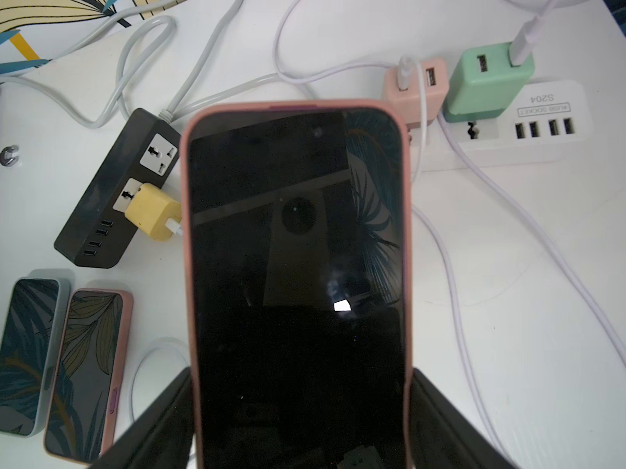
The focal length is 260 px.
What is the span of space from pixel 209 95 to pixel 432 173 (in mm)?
259

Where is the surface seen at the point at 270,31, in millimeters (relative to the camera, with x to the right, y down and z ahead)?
(-50, -224, 307)

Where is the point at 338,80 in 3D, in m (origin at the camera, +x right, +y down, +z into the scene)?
(0.026, -0.153, 0.279)

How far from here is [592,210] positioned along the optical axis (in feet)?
0.72

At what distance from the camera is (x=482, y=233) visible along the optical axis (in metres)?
0.23

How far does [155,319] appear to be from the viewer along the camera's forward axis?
0.26 m

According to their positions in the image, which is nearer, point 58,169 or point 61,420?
point 61,420

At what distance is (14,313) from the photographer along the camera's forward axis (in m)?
0.28

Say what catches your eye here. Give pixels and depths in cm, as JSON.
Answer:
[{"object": "grey-cased phone", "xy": [23, 356], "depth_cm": 27.0}, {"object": "yellow charger", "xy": [152, 212], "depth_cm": 25.4}, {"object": "white strip", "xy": [508, 149], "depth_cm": 21.2}, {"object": "pink charger", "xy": [434, 96], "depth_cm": 18.0}, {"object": "black strip", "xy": [80, 239], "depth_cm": 23.9}, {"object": "flat pink-cased phone", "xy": [87, 374], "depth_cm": 25.4}]

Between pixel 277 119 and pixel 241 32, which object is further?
pixel 241 32

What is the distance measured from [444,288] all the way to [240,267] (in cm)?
19.8

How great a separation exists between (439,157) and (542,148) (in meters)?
0.07

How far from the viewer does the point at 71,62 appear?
35.6 cm

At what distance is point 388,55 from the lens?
0.904 ft

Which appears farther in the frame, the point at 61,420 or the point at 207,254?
the point at 61,420

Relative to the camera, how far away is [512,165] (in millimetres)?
236

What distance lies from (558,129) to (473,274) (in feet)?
0.39

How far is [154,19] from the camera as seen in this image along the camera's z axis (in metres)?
0.34
